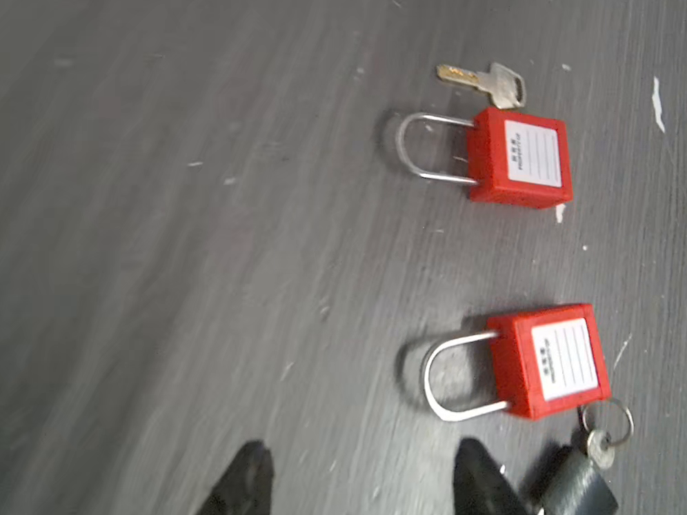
TCP lateral offset to the red padlock at (550, 371) (centimetres; positive means right):
+8
tool tip to the red padlock at (550, 371) along axis (centimetres):
8
